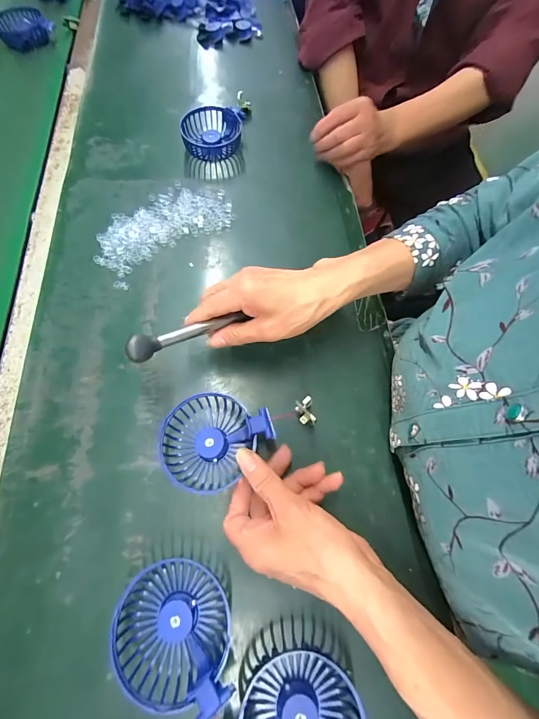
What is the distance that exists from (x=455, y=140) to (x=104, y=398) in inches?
30.80

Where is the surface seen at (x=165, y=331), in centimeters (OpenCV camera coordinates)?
(-12.5, -3.6, 37.8)

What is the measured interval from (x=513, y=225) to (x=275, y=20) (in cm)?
71.0

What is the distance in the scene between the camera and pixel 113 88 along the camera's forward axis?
0.49 metres

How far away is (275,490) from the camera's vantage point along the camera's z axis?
26.6cm

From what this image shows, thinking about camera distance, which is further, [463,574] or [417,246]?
[417,246]

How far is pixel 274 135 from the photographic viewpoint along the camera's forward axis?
468mm

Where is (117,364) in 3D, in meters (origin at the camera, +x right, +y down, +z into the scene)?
(-0.169, 0.003, 0.352)

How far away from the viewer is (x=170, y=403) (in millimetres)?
344

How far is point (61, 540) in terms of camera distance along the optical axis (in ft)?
0.97

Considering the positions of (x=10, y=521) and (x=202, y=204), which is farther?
(x=202, y=204)

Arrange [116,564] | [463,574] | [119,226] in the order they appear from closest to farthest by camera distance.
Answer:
[463,574] → [116,564] → [119,226]

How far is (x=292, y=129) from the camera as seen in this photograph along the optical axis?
1.550ft

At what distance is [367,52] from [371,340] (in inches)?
20.68

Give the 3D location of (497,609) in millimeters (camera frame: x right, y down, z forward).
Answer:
(138, 151, 222)

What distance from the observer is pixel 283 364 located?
1.199ft

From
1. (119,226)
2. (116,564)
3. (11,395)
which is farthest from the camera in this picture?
(119,226)

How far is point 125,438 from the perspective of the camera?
1.071ft

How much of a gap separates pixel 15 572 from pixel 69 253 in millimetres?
338

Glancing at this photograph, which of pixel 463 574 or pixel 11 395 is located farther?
pixel 11 395

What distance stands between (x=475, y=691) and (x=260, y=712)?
15.6 centimetres

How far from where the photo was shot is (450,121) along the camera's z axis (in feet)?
1.60

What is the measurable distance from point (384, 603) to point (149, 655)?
0.19 metres
